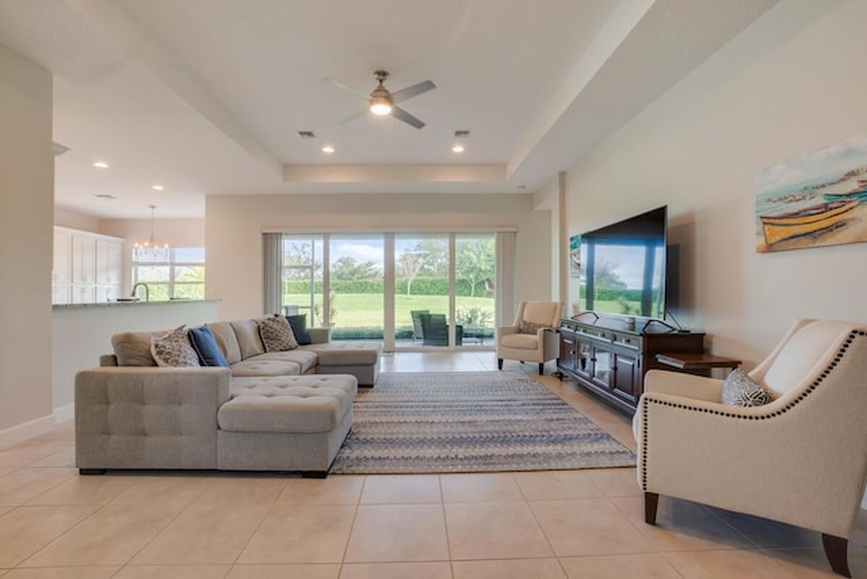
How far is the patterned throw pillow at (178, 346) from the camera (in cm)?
266.2
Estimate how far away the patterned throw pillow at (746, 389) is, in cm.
188.6
